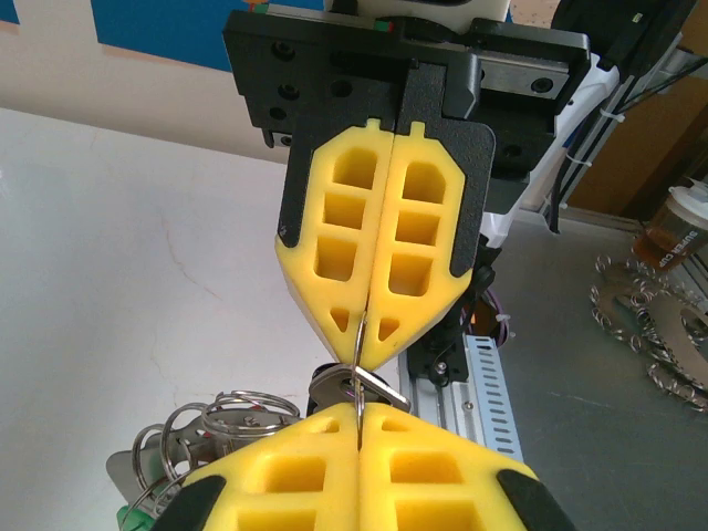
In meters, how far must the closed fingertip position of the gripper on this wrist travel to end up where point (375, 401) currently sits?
0.02

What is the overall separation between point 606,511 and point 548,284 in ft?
1.06

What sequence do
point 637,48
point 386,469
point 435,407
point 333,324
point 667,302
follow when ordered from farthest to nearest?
point 667,302 → point 435,407 → point 637,48 → point 333,324 → point 386,469

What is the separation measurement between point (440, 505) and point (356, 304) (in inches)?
2.16

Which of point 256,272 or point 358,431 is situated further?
point 256,272

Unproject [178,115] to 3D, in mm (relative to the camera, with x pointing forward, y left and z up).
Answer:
(728, 296, 251)

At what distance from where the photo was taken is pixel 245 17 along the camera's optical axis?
11.2 centimetres

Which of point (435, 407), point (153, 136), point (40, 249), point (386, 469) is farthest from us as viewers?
point (153, 136)

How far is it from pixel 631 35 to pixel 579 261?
43.4cm

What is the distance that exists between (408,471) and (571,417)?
0.51m

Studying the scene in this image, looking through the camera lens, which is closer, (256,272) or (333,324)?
(333,324)

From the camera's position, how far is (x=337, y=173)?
11.2 centimetres

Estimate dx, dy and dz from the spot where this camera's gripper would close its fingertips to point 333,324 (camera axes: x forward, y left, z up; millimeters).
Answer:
(14, 7, 20)

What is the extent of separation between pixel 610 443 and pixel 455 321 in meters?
0.22

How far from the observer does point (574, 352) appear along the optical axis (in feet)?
1.89

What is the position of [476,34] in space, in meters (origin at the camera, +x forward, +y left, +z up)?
(0.117, -0.033, 0.062)

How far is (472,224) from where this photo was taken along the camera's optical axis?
10.8 cm

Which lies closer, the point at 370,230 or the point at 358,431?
the point at 358,431

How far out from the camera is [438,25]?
0.12 metres

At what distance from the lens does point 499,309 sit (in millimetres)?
587

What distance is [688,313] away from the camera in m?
0.66

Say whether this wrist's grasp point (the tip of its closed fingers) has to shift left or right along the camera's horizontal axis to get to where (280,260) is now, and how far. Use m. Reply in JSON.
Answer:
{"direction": "left", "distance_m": 0.020}

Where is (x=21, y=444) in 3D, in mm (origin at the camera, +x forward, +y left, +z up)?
(365, 283, -152)

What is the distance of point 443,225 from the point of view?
0.352ft

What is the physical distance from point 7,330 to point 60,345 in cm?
5.6

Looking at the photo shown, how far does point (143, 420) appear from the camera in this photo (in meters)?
0.40

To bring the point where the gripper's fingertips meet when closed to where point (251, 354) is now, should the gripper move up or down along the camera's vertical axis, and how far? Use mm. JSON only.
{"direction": "down", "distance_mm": 62}
